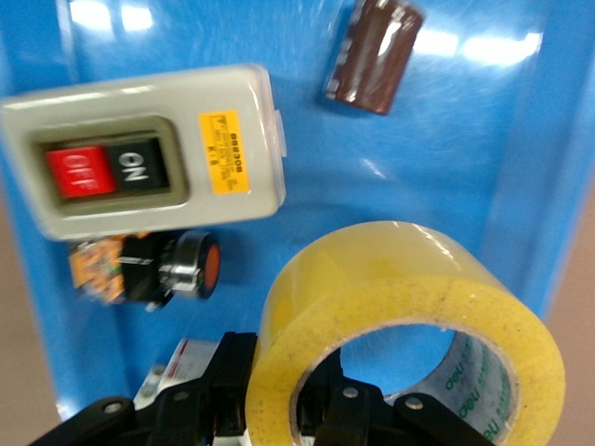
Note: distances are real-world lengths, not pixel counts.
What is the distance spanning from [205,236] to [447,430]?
137mm

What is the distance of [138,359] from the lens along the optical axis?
23.1 centimetres

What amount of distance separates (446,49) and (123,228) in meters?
0.163

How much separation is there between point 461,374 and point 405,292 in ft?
0.255

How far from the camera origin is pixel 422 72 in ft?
0.554

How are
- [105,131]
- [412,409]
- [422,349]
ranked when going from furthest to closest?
[422,349]
[105,131]
[412,409]

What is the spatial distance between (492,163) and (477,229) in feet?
0.119

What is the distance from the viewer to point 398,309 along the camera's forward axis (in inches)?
3.87

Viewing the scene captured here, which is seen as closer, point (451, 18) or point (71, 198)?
point (71, 198)

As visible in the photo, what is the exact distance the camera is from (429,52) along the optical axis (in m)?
0.166

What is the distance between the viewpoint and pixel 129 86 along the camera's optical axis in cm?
12.6

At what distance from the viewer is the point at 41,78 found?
0.154 metres

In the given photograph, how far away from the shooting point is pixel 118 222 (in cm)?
14.2

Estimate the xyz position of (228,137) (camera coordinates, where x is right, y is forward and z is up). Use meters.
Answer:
(-0.026, 0.131, 0.033)

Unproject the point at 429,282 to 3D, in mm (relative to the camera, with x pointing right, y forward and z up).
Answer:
(34, 96, -15)

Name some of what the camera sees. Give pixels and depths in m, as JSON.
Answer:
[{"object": "tape", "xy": [409, 345], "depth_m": 0.226}]

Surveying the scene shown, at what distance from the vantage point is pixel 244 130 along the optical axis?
13.1 cm

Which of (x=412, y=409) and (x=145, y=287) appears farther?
(x=145, y=287)
